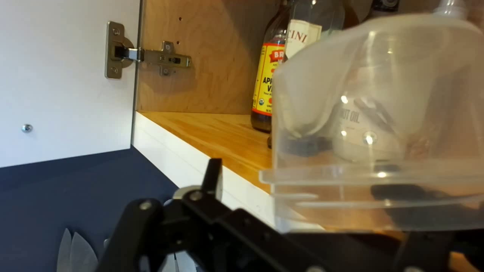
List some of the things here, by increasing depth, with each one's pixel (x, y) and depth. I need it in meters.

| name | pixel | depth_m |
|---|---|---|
| clear glass bottle | [311, 21] | 0.260 |
| white cabinet door | [57, 101] | 0.298 |
| metal cabinet hinge | [120, 52] | 0.339 |
| clear glass bottle | [272, 52] | 0.350 |
| silver blade | [63, 263] | 0.387 |
| silver blade | [83, 258] | 0.403 |

